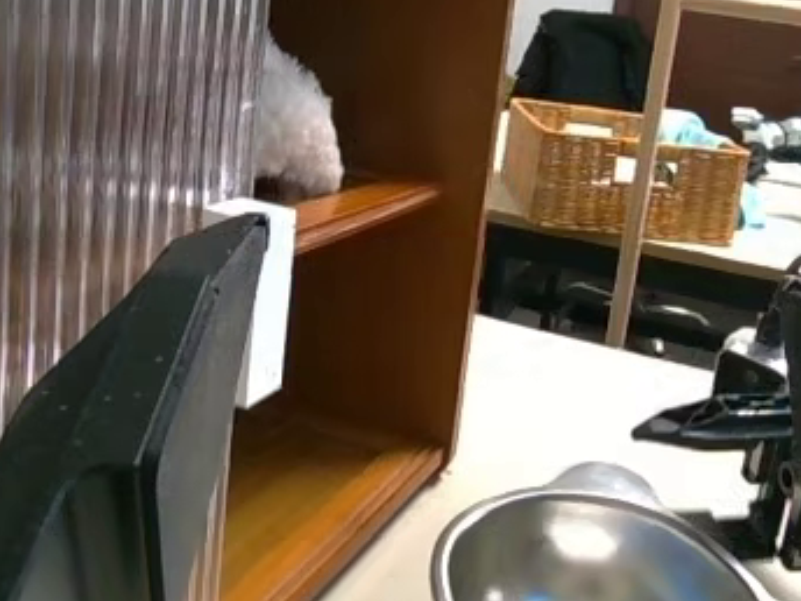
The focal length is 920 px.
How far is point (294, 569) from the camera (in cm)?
42.3
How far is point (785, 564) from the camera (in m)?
0.497
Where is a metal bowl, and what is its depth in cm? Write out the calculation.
Pixel: (548, 574)
Edges: (435, 567), (760, 595)
Size in the image = √((760 - 435)² + (595 - 567)²) = 326 px
True size ≈ 14.0 cm
Distance from the camera = focal length × true size / size in the image = 920 × 14.0 / 326 = 39.5 cm
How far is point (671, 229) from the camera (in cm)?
122.2
